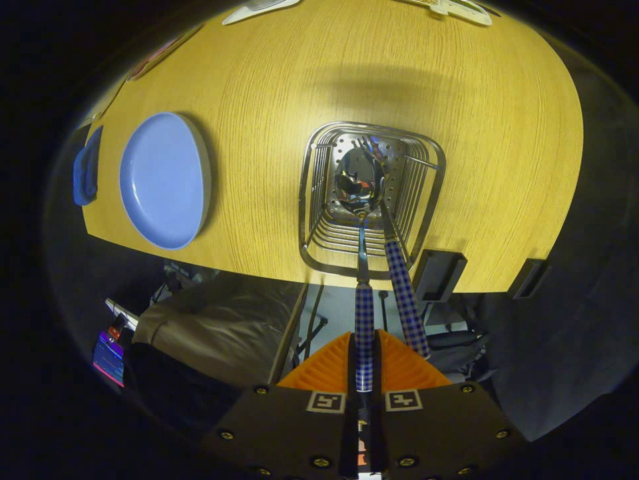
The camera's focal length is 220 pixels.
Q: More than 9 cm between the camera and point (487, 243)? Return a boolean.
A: true
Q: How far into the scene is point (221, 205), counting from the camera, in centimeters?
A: 25.6 cm
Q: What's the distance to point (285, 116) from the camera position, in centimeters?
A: 19.4 cm
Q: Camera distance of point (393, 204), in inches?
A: 8.4 in
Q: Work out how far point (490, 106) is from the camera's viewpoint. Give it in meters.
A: 0.135 m
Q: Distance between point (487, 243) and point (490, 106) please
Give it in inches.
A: 7.7 in
